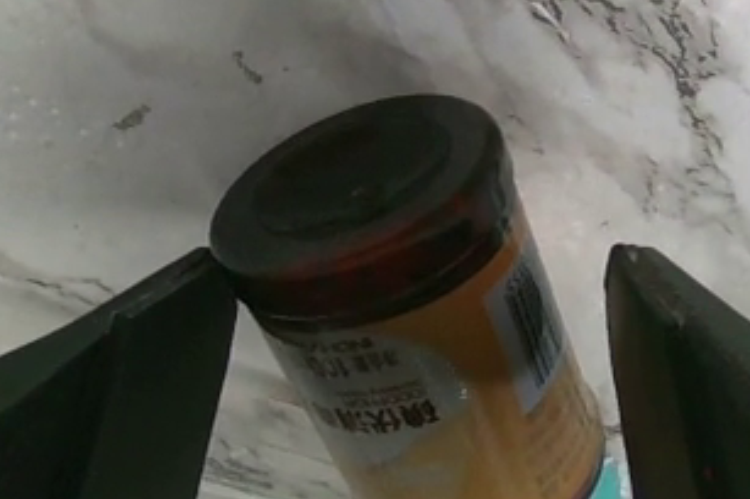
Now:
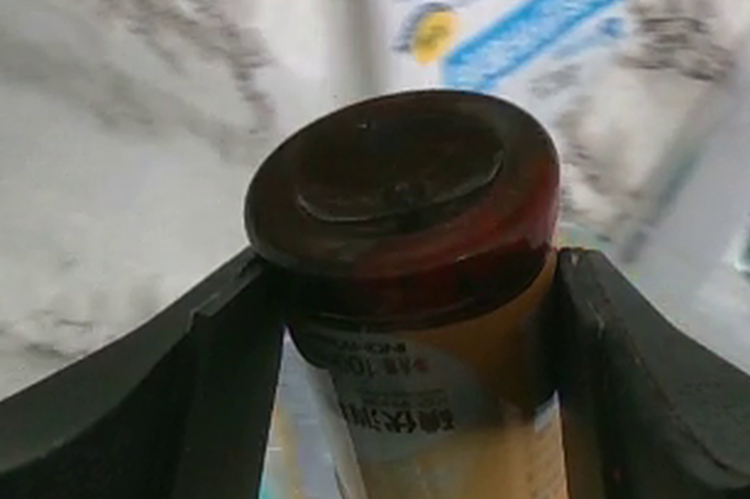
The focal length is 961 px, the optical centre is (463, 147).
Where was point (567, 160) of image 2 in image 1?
out of view
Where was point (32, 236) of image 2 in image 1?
hidden
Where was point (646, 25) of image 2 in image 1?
out of view
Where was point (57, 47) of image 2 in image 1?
[424, 40]
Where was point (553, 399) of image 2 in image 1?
moved
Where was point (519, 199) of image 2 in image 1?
moved
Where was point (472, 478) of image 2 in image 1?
moved
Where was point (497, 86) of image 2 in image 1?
out of view
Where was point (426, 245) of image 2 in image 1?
moved
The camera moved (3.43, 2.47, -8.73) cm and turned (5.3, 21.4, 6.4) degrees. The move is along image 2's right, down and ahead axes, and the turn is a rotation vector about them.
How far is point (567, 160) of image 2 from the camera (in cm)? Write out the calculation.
Same point in image 1: out of view, so can't triangulate
Depth by eye ≈ 34.2 cm
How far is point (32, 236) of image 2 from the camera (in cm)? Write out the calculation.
Same point in image 1: hidden, so can't triangulate
Depth by eye ≈ 24.1 cm
